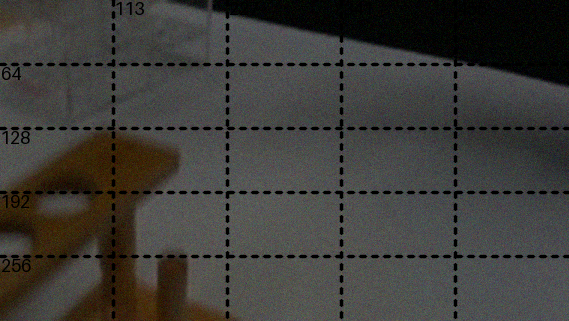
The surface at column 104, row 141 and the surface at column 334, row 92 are 31 cm apart.
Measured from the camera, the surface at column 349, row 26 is 108 cm away.
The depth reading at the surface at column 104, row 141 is 24 cm.
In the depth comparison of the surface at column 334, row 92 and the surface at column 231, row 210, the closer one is the surface at column 231, row 210.
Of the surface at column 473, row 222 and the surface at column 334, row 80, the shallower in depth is the surface at column 473, row 222.
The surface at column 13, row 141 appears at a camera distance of 41 cm.
